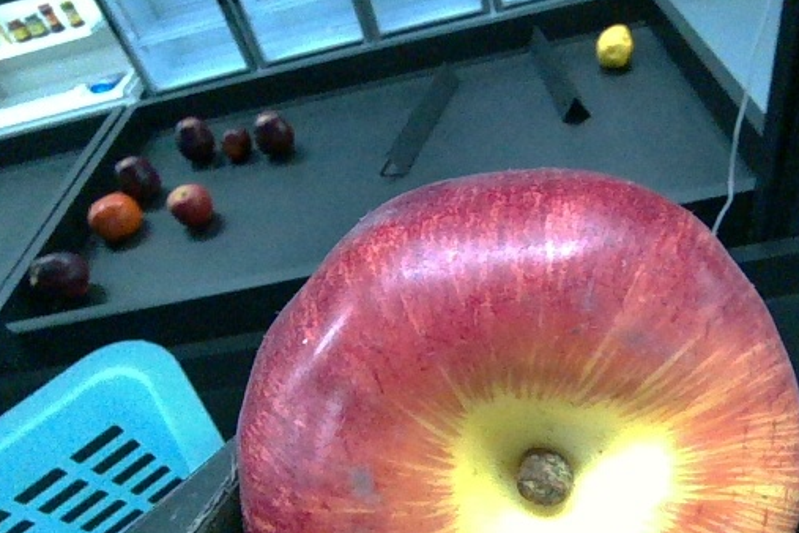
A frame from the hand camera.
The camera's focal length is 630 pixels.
Determine the vertical component, in the gripper camera image, of the apple located at (530, 424)'s offset from the gripper's pointing line.

Up 23 mm.

